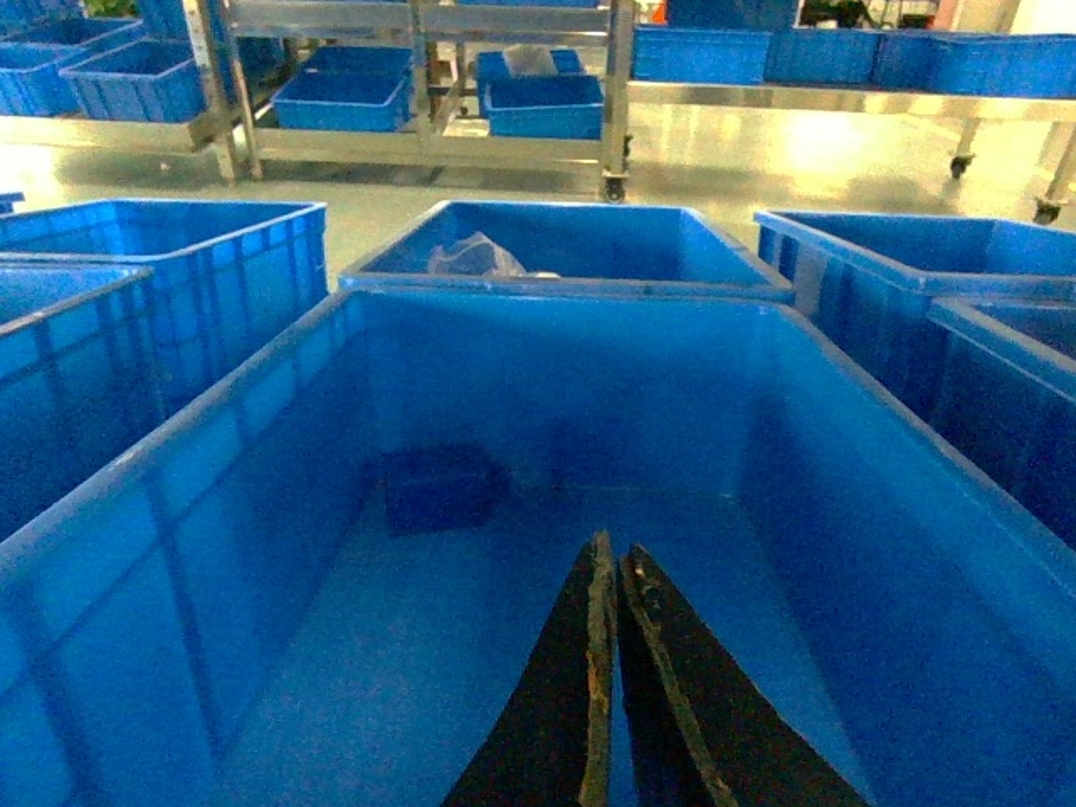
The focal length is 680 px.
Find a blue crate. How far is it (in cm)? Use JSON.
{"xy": [651, 239], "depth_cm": 91.3}
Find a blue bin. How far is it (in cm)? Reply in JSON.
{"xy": [237, 268], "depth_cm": 69.1}
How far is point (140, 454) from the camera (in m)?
0.246
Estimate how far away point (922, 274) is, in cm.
50.6
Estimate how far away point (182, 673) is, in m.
0.265
